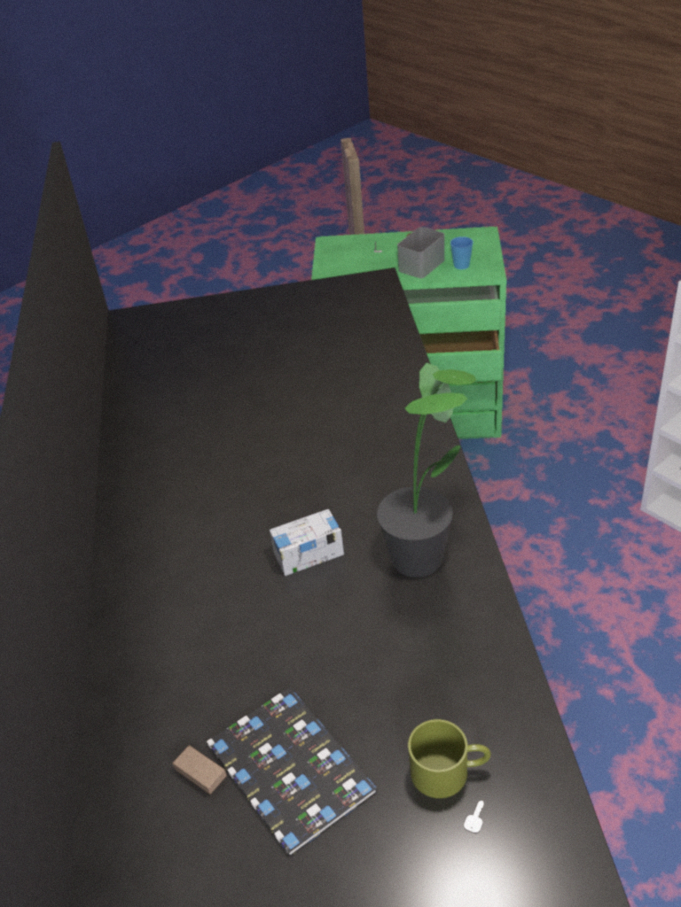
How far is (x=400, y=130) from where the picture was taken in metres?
5.016

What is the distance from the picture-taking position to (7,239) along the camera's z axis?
4.053m

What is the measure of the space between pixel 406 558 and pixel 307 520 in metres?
0.216

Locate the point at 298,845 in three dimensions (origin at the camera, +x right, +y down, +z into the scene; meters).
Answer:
(-0.064, 0.593, 1.477)

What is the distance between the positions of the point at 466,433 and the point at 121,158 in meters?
2.129

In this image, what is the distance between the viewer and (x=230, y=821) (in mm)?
1526

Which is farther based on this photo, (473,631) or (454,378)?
(473,631)

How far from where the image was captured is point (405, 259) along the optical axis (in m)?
2.817

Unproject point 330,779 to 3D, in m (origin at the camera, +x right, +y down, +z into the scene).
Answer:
(-0.016, 0.518, 1.555)

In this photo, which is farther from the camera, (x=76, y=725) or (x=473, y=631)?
(x=473, y=631)

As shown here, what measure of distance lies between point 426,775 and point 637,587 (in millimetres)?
1367

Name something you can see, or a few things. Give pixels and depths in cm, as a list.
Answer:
- book (291, 770): 157.2 cm
- key (474, 820): 149.0 cm

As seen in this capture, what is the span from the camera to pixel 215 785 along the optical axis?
1.565 m

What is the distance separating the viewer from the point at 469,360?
2.773 meters

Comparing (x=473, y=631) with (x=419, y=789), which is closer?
(x=419, y=789)

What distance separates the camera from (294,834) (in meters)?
1.490

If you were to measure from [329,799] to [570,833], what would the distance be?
0.369 meters

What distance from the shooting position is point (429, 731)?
1.556 metres
